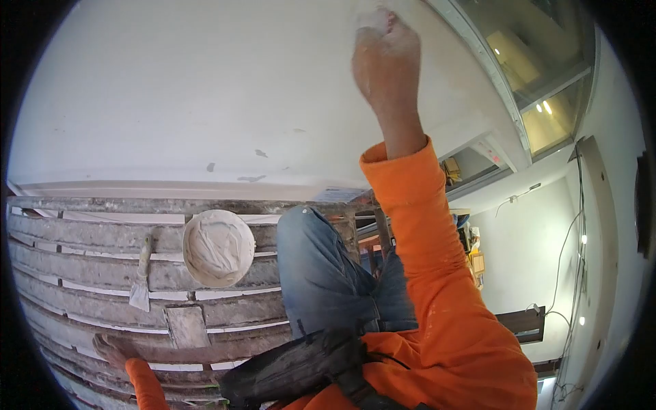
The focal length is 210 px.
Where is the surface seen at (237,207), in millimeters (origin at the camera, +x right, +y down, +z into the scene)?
(-243, 7, 520)

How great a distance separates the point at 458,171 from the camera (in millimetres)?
3446

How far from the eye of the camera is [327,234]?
46.4cm

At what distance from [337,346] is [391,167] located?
335mm

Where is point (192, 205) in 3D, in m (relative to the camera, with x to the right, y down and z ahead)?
(-0.351, 0.003, 0.455)

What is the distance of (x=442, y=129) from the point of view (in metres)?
0.59

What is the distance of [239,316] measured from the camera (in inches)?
16.67

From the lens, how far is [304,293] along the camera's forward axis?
0.40m

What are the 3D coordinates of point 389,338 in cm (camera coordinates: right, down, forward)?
(12.2, 27.4, 35.4)

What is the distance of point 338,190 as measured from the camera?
887 millimetres

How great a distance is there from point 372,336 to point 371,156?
0.34 meters

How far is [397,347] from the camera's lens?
0.34 metres

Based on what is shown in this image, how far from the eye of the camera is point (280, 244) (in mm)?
461

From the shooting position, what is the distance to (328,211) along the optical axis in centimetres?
68.4
